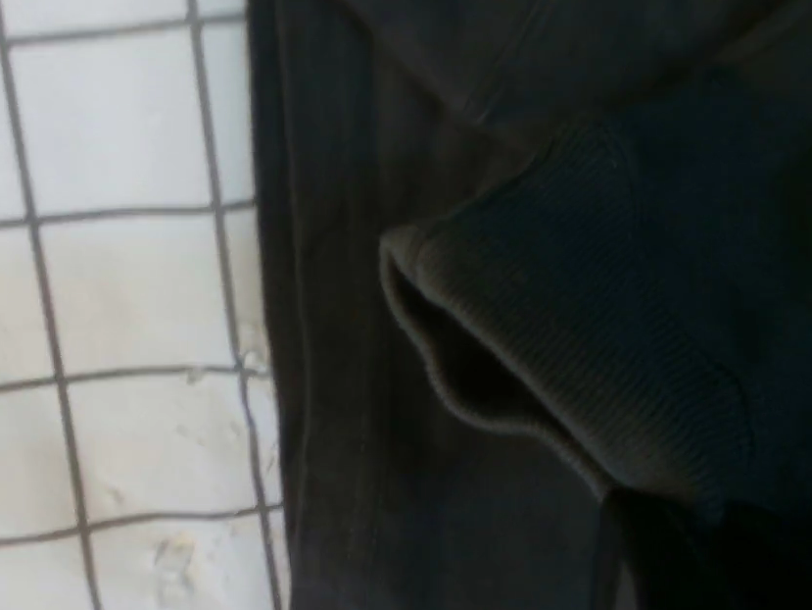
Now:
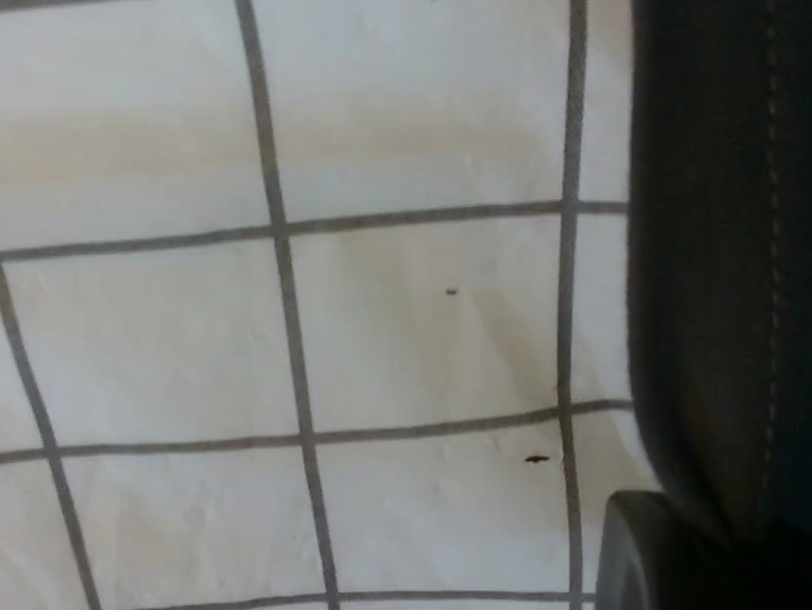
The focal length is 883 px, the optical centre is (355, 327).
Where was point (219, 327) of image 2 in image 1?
out of view
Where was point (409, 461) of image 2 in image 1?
out of view
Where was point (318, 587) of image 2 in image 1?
out of view
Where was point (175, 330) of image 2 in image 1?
out of view
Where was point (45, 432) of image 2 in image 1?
out of view
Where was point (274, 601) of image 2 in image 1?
out of view
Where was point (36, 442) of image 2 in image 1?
out of view
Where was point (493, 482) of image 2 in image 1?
out of view
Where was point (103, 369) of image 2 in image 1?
out of view
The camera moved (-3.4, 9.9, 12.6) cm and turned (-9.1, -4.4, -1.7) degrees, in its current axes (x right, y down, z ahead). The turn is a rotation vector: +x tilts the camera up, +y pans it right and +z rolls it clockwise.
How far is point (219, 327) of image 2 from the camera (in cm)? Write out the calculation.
Match in image 1: out of view, so can't triangulate
Depth by eye ≈ 15.7 cm
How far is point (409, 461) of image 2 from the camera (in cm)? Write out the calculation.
Match in image 1: out of view, so can't triangulate
Depth by eye ≈ 16.8 cm
